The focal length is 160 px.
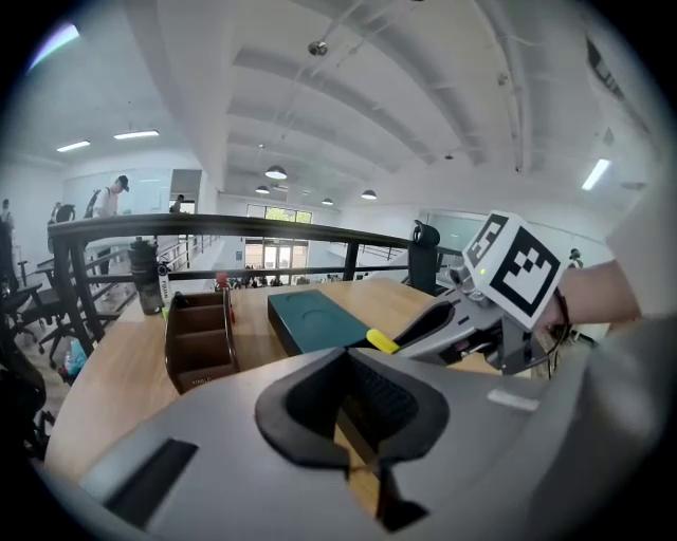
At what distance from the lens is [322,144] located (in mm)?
4026

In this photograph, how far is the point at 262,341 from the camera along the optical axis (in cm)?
32.0

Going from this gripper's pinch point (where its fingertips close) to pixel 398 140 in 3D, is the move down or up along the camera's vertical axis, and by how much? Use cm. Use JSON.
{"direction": "up", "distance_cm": 350.2}

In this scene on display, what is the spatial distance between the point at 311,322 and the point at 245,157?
21.863 ft

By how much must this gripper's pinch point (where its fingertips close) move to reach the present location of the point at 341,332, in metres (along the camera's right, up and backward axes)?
(-0.006, -0.069, -0.185)

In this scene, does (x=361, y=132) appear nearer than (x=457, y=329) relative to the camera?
No

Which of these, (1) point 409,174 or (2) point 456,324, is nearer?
(2) point 456,324

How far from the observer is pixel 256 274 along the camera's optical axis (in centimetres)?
69.6

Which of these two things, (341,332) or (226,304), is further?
(341,332)

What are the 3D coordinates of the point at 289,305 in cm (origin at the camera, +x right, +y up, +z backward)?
(-11.9, -8.7, -35.9)

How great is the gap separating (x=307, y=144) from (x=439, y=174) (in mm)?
4150

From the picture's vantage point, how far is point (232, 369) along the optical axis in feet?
0.588

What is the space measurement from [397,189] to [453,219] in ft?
7.927

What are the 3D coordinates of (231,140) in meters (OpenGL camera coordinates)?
(-3.284, 3.898, -3.468)

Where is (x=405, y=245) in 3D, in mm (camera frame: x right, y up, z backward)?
(524, 185, -1216)

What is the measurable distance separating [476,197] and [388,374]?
5384 mm

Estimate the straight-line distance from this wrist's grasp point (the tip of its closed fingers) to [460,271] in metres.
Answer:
0.132

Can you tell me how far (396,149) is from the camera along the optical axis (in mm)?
3999

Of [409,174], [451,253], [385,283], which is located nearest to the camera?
[385,283]

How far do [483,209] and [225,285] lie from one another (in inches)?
210.25

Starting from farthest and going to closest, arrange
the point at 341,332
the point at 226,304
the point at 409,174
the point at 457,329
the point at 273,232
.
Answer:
the point at 409,174, the point at 273,232, the point at 341,332, the point at 226,304, the point at 457,329

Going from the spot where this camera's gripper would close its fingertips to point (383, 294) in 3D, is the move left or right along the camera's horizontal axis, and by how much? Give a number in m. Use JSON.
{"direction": "right", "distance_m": 0.197}

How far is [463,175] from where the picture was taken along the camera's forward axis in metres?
3.531

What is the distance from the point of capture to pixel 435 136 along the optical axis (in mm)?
2941

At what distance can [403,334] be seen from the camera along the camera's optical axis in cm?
18.4

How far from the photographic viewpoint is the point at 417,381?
0.189 ft

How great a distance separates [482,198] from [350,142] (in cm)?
402.0
